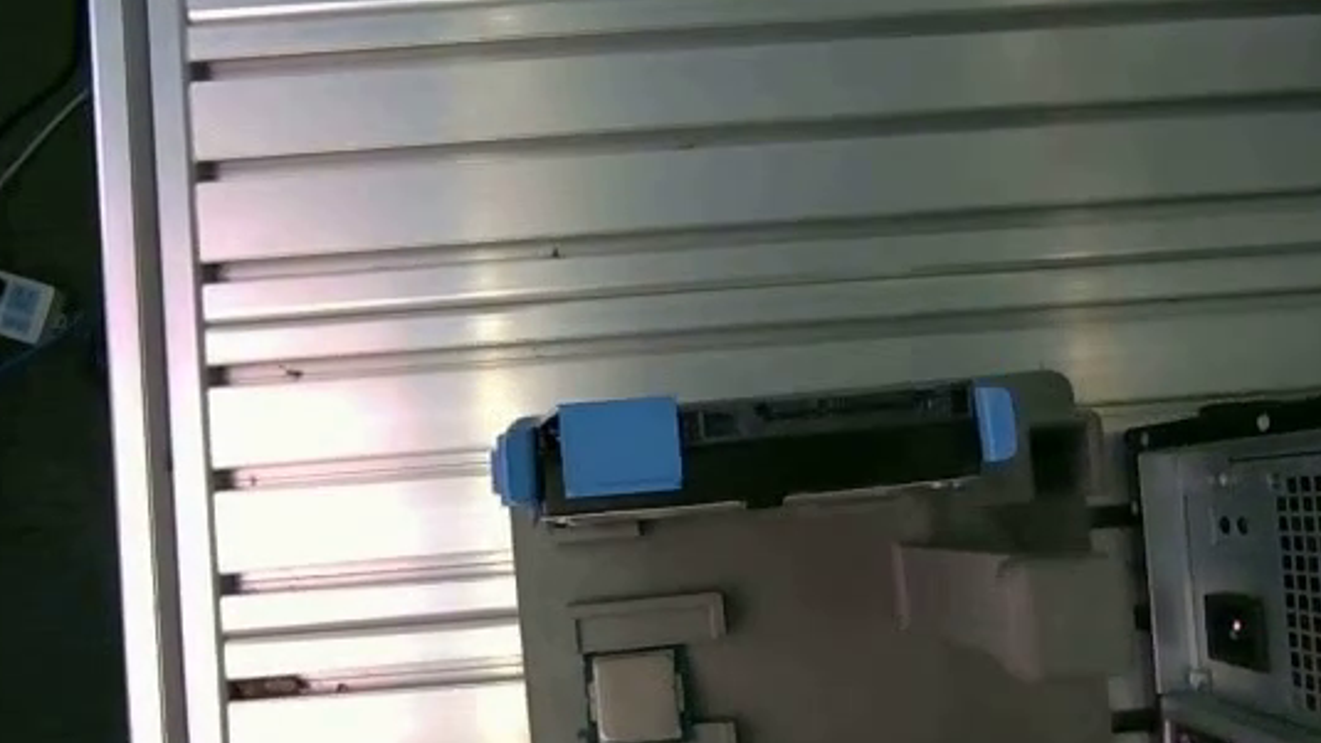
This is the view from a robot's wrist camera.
Prompt: What depth direction, closer to the camera or farther from it, takes the grey holder at pixel 823,652 to the disk?
Response: closer

Prompt: If the blue carrier is your reference, is the computer case at pixel 1317,677 up or down in this image?
Response: down

Prompt: Direction check: does moving the blue carrier to the computer case at pixel 1317,677 mean going left or right in the image?
Response: right

